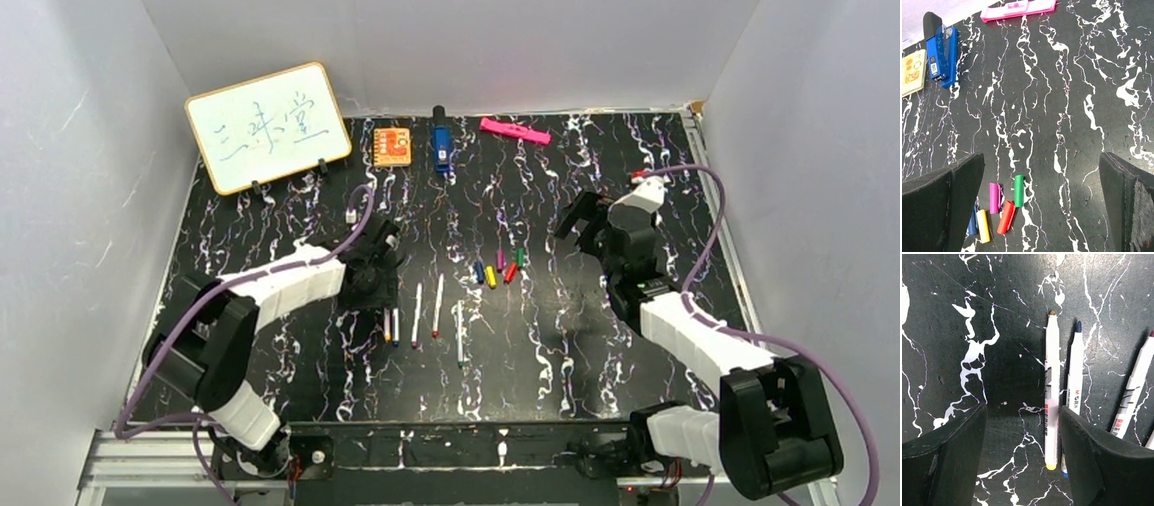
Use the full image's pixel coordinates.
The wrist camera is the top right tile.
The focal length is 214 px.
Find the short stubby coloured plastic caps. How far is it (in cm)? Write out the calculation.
Pixel: (1019, 190)
Opposite edges: (1018, 207), (1019, 175)
Size in pixels = sqrt((1019 - 1018)**2 + (207 - 175)**2) = 32 px
Actual size ~ 4.2 cm
Depth = focal length * actual size / size in pixels = 214 * 4.2 / 32 = 28.1 cm
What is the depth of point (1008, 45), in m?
0.388
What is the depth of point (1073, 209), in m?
0.259
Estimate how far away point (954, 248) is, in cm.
10.0
